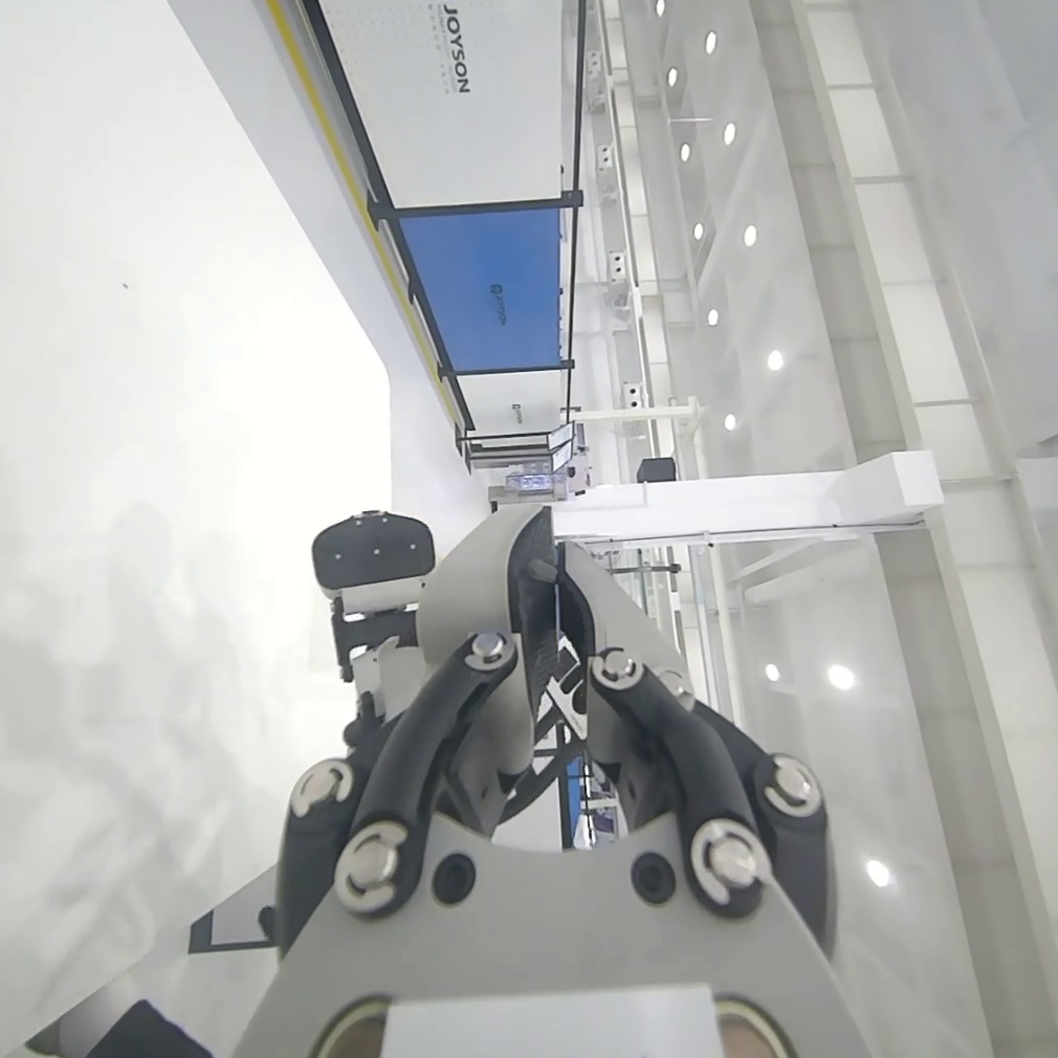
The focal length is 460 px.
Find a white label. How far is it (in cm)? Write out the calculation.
Pixel: (647, 1023)
Endpoints: (388, 1024), (715, 1024)
Apparent size = 715 - 388 = 327 px
Physical size: about 3.4 cm
Distance from the camera = focal length * physical size / apparent size = 460 * 3.4 / 327 = 4.8 cm
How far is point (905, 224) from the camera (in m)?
3.116
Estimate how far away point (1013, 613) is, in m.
2.563
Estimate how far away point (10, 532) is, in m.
0.204
